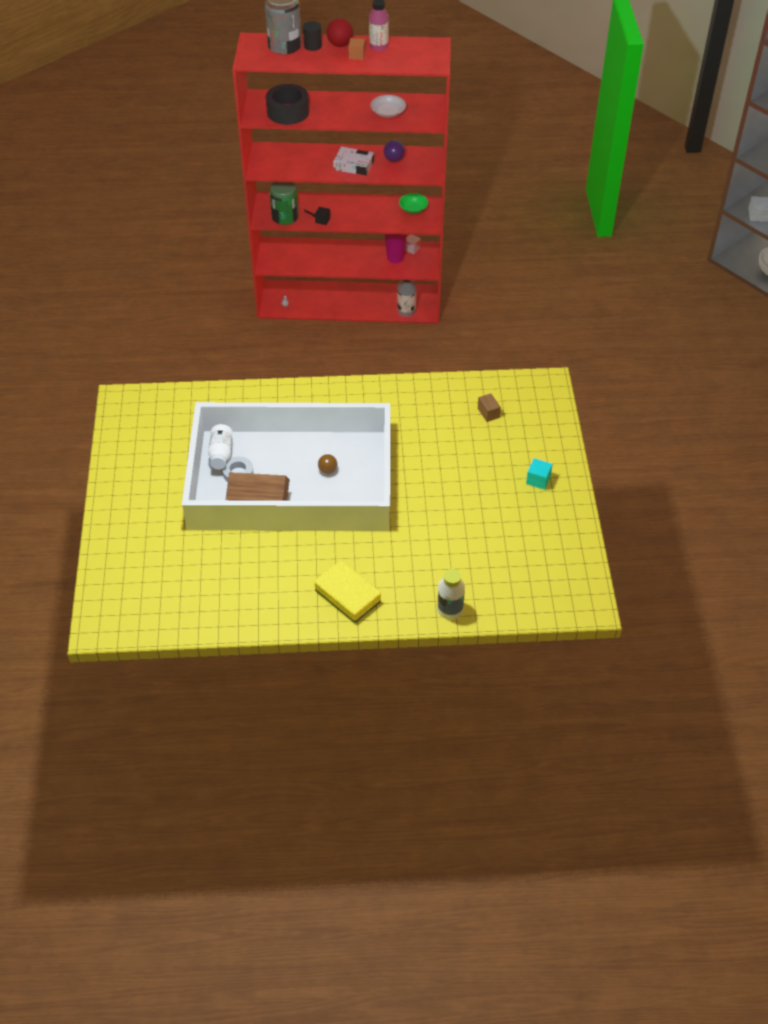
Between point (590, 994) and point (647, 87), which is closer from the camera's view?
point (590, 994)

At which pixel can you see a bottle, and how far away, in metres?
(451, 595), 2.288 metres

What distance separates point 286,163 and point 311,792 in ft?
5.46

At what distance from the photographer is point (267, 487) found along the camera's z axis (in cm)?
246.6

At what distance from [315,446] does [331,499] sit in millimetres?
141

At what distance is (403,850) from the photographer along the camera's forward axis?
109.70 inches

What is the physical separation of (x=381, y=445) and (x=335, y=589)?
0.38m

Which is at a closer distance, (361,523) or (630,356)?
(361,523)

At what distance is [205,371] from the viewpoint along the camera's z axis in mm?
3700

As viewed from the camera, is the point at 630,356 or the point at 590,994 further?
the point at 630,356

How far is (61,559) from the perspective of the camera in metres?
3.28

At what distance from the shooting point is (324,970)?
8.608 feet

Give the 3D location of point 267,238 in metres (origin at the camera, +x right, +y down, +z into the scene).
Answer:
(-0.337, -0.790, 3.810)

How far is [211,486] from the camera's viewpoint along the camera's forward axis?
8.322 feet

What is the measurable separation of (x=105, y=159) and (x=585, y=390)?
1.82 metres

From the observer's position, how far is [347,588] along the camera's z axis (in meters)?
2.35

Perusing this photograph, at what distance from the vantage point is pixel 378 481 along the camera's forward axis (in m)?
2.54

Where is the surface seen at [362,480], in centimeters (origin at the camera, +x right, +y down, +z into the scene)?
(-4.2, -6.1, 254.6)
